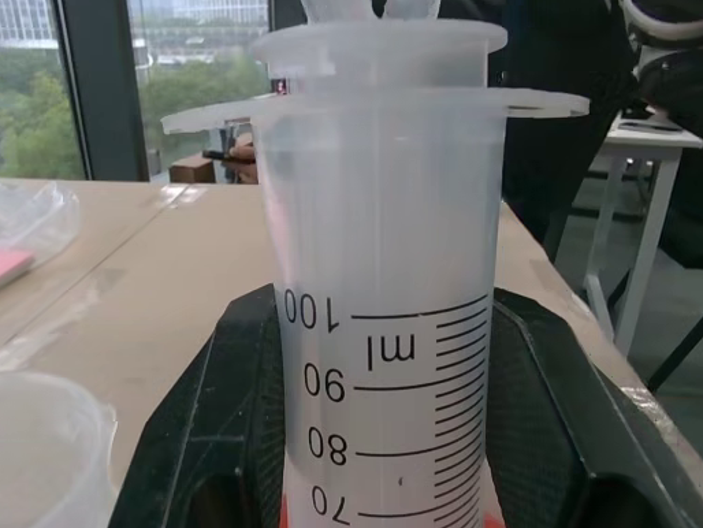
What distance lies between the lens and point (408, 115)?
68 millimetres

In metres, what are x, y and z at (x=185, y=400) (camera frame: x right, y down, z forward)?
(-0.021, 0.017, 0.067)

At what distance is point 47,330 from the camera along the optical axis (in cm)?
34.0

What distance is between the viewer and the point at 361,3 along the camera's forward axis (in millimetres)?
78

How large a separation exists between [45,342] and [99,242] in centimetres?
16.7

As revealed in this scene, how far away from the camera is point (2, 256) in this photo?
0.413 meters

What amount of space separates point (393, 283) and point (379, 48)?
3.0 centimetres

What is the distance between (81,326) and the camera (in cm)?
34.6

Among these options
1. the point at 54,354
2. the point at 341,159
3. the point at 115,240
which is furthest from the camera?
the point at 115,240

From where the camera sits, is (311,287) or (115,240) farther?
(115,240)

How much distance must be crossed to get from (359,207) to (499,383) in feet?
0.119

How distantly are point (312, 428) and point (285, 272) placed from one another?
0.024 meters

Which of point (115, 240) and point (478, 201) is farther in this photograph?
point (115, 240)

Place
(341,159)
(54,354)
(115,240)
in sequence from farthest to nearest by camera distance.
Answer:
(115,240)
(54,354)
(341,159)

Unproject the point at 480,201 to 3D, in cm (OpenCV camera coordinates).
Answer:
(1.7, -0.8, 7.4)

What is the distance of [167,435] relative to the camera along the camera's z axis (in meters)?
0.062

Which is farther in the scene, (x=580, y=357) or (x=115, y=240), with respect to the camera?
(x=115, y=240)

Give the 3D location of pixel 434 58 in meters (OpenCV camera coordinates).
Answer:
(0.011, -0.027, 0.070)

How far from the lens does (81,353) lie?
315 millimetres

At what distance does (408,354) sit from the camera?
74mm

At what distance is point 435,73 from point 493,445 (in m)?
0.058

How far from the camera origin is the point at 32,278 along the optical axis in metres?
0.408

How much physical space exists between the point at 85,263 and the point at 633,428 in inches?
17.76
